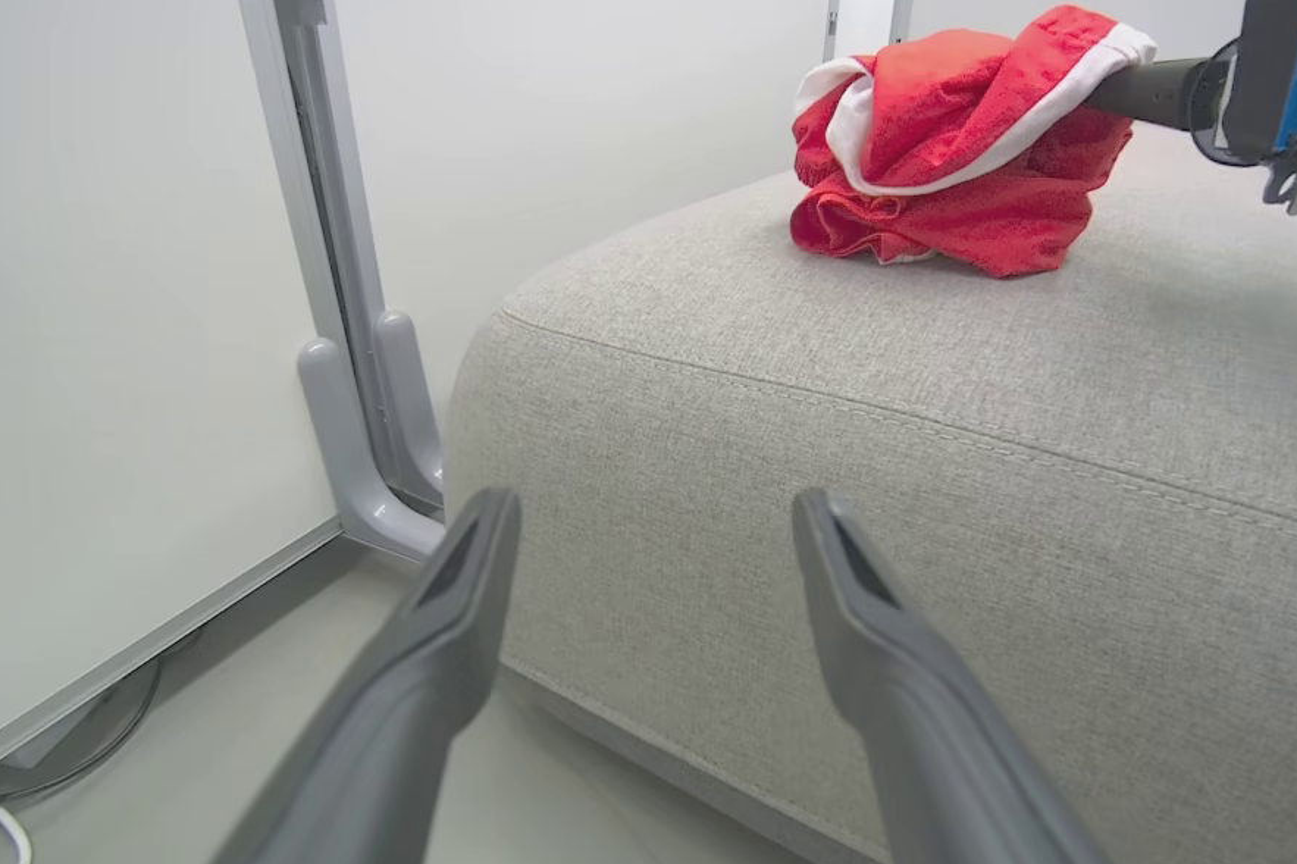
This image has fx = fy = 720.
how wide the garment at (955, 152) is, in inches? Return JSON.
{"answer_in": 3.9}

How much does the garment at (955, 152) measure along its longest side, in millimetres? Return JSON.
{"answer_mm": 150}

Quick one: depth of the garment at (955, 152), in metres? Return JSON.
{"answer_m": 0.300}

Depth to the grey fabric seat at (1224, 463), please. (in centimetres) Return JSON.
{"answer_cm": 23.6}

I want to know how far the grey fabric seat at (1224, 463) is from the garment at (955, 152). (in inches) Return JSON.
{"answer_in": 6.3}

